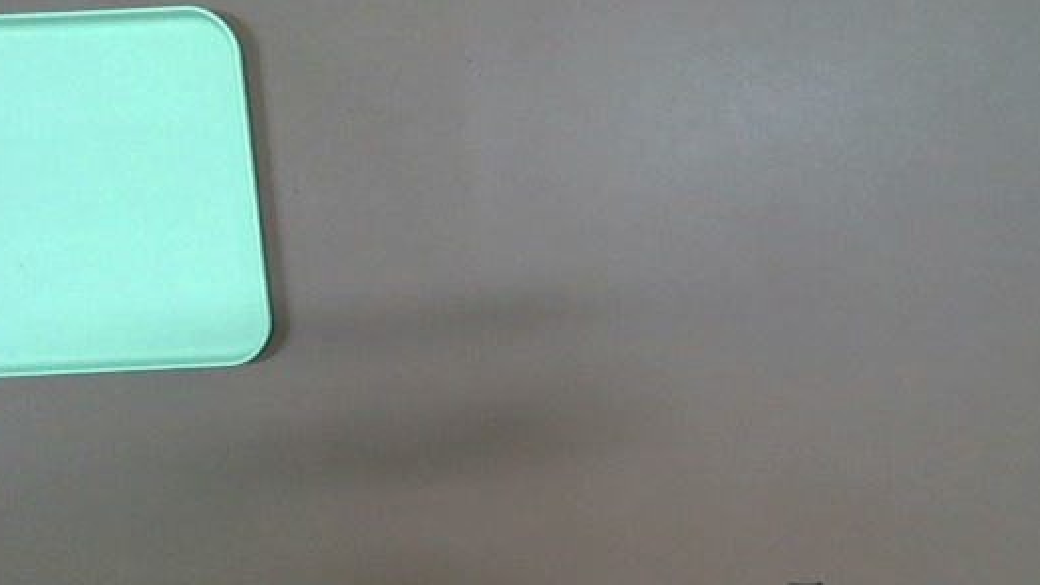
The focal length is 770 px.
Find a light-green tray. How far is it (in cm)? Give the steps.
Location: (116, 203)
Edge pixels: (106, 10), (123, 368)
Apparent size = sqrt((123 - 106)^2 + (368 - 10)^2) = 358 px
Real size: about 26.7 cm
Distance = focal length * real size / apparent size = 770 * 26.7 / 358 = 57.4 cm
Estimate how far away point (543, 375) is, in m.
0.602
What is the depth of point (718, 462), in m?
0.613
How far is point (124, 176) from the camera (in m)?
0.575
